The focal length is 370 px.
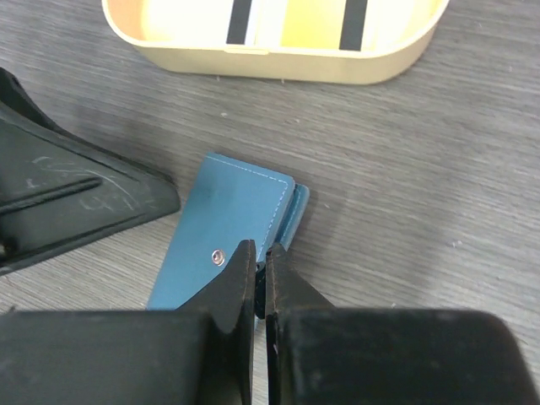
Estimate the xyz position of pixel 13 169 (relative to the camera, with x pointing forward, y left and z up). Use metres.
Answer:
(0.145, 0.103, 0.013)

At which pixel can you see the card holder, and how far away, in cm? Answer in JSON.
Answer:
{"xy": [230, 207], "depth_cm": 19.7}

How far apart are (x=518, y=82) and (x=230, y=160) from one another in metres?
0.162

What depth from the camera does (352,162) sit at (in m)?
0.213

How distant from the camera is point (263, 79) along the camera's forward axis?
0.755 feet

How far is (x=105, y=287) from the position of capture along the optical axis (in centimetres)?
24.3

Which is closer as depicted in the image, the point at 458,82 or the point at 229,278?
the point at 229,278

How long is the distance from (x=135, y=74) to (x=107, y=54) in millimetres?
29

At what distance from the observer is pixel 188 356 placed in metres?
0.034

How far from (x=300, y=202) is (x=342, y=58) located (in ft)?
0.249

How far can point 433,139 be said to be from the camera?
0.670 ft

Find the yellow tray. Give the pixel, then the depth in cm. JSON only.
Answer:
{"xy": [277, 61], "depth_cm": 19.4}

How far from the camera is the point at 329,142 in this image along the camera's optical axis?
0.217 m

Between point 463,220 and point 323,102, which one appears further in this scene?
point 323,102

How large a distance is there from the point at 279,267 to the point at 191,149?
0.484ft

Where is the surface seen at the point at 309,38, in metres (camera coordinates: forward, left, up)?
(0.220, -0.023, 0.099)

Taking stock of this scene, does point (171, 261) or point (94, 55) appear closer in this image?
point (171, 261)

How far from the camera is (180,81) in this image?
24.3cm

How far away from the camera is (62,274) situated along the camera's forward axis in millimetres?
251
